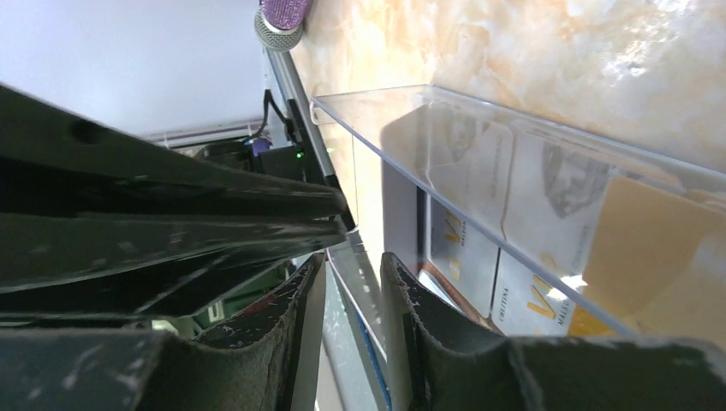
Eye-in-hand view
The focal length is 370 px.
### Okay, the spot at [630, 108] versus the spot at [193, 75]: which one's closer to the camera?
the spot at [630, 108]

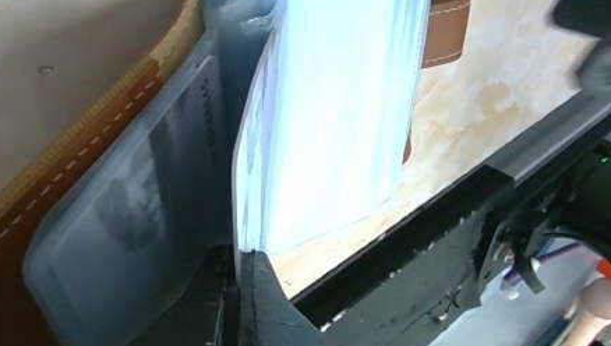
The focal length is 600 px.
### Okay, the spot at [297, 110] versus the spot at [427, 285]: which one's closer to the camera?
the spot at [297, 110]

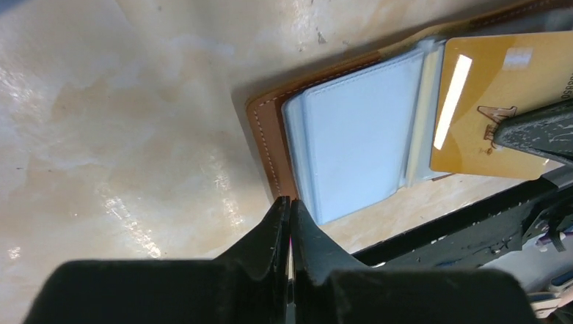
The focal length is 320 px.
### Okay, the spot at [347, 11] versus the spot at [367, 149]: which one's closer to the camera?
the spot at [347, 11]

